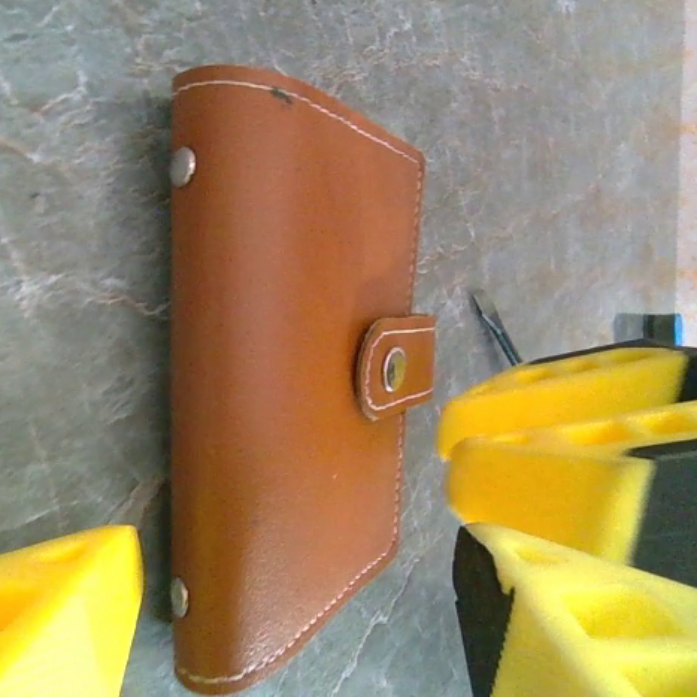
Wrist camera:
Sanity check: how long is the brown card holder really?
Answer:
Approx. 10.5 cm.
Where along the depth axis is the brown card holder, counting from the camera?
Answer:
Approx. 10.7 cm.
